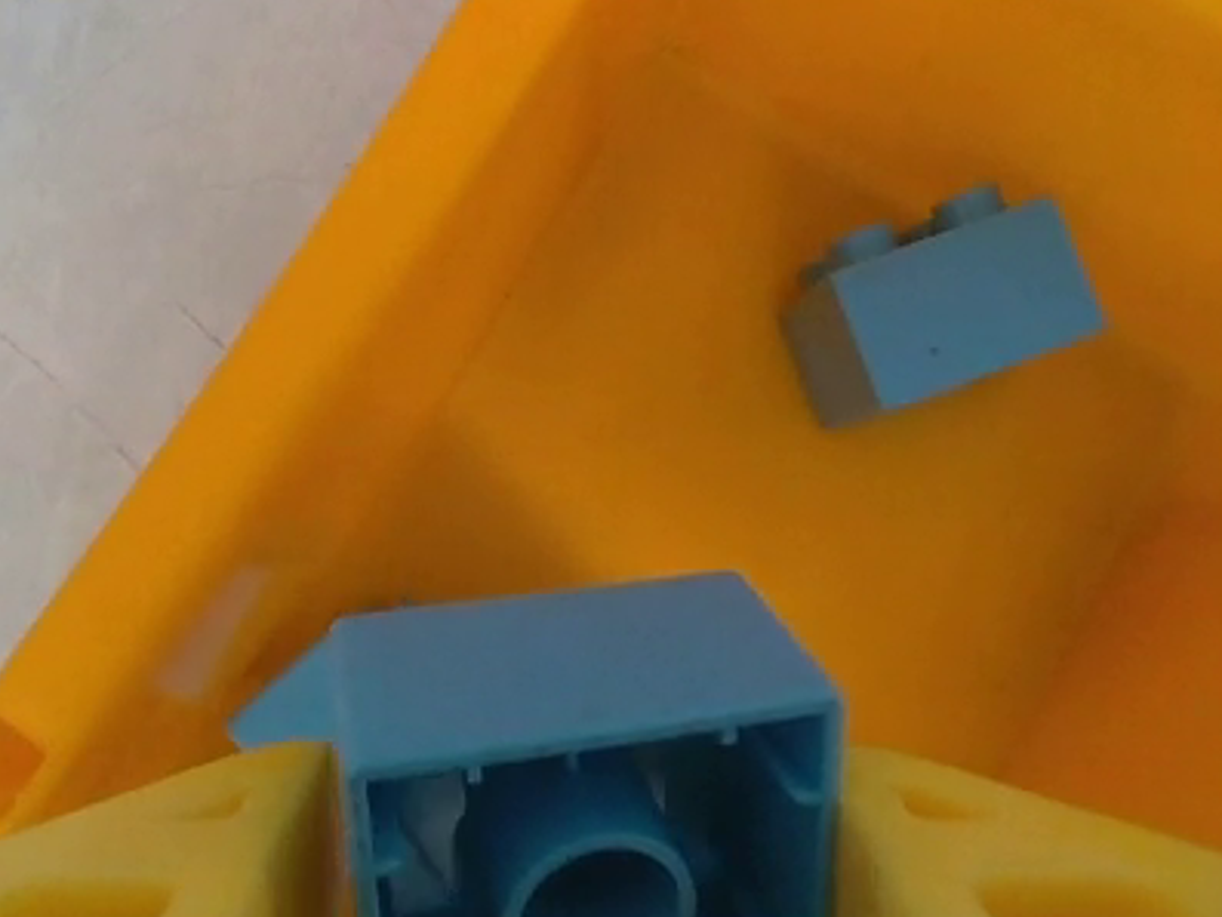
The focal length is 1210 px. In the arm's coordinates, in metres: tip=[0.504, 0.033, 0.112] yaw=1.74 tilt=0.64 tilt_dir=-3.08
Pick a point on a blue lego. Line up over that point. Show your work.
Blue lego: pixel (580, 687)
Where the gripper would land: (571, 809)
Gap right in the image ≈ 0.000 m
Gap up in the image ≈ 0.010 m
Image right, in the arm's axes = (cos(yaw), sin(yaw)) = (cos(1.74), sin(1.74)) = (-0.168, 0.986)
Image up, in the arm's axes = (-sin(yaw), cos(yaw)) = (-0.986, -0.168)
Move = gap right × image right + gap up × image up = 0.000 × (-0.168, 0.986) + 0.010 × (-0.986, -0.168) = (-0.010, -0.002) m
Target = tip + move = (0.504, 0.033) + (-0.010, -0.002) = (0.494, 0.031) m
Length of the move = √((-0.010)² + (-0.002)²) = 0.010 m
Lined up to begin with (within 0.02 m)? 0.010 < 0.02, so yes
